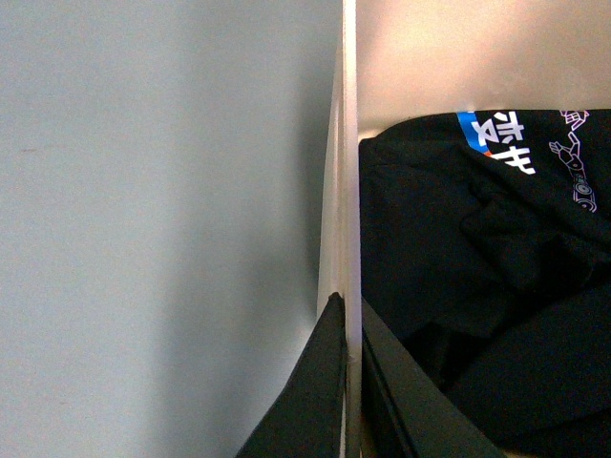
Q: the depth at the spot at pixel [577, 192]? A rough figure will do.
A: 27 cm.
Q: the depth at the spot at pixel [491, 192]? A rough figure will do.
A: 27 cm.
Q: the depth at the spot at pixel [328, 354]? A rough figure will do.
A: 7 cm.
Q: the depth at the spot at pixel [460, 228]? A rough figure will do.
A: 26 cm.
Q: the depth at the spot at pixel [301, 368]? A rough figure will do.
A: 7 cm.
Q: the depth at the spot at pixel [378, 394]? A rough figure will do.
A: 7 cm.
